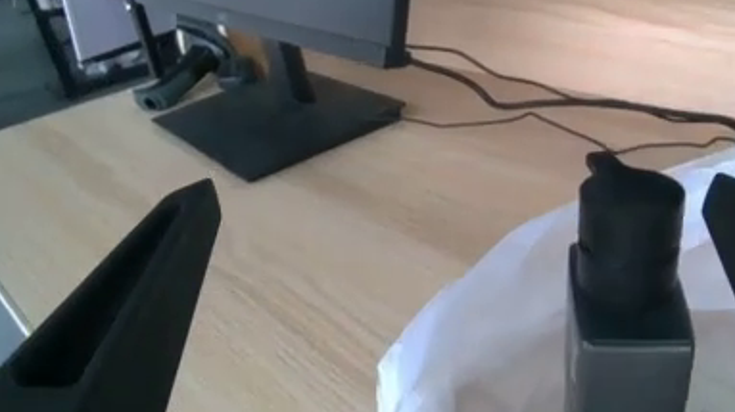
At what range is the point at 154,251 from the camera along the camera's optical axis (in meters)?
0.100

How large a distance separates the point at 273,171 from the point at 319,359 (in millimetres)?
236

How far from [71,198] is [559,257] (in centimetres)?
45.0

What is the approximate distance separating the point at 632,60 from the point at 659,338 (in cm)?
46.7

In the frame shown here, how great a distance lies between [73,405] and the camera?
0.072m

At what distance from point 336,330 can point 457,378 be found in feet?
0.493

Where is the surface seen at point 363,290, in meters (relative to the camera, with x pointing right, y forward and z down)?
(-0.002, 0.399, 0.054)

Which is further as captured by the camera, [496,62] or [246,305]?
[496,62]

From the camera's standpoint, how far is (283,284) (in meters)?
0.417

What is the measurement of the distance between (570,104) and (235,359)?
402mm

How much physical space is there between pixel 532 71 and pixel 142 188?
40.1 cm

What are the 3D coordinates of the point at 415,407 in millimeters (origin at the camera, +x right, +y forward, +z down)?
(18, 230, 75)

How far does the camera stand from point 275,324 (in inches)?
15.15

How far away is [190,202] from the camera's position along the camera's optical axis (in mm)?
112

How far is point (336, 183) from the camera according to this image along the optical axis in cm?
52.5

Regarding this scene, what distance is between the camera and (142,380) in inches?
3.46

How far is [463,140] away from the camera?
22.09 inches

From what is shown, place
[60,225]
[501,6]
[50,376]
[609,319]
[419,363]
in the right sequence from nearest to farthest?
1. [50,376]
2. [609,319]
3. [419,363]
4. [60,225]
5. [501,6]

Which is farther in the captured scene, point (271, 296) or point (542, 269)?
point (271, 296)

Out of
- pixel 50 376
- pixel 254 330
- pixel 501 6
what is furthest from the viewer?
pixel 501 6

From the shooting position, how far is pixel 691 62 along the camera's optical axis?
0.524m

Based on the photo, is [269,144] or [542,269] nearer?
[542,269]

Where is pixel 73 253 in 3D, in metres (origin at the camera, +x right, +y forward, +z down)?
(-0.219, 0.490, 0.037)
